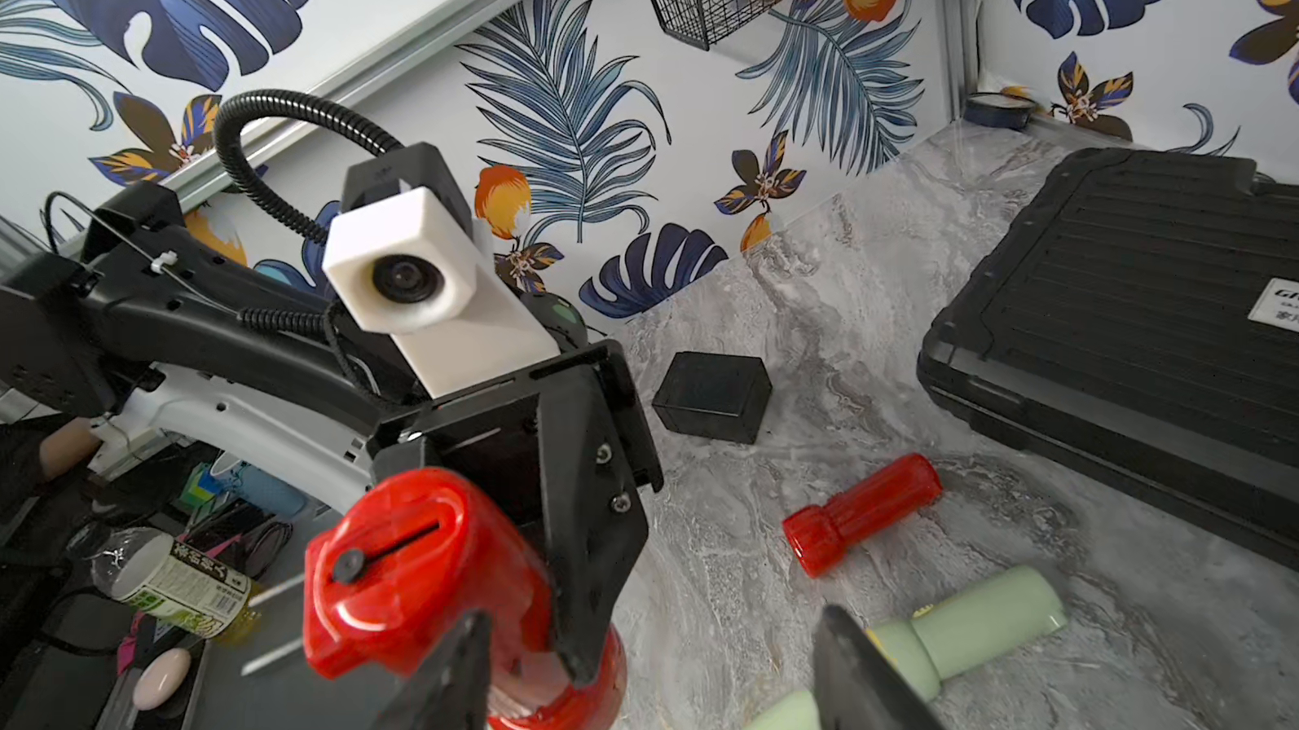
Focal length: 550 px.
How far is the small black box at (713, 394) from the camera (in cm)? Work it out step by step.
Actual span: about 11.3 cm
Opposite edges: (660, 386), (767, 403)
Span in pixels = sqrt((767 - 660)^2 + (403 - 386)^2) = 108 px
Depth = focal length * actual span / span in pixels = 550 * 11.3 / 108 = 57.5 cm
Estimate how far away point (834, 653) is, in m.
0.09
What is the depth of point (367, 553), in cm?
11.0
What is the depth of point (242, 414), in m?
0.36
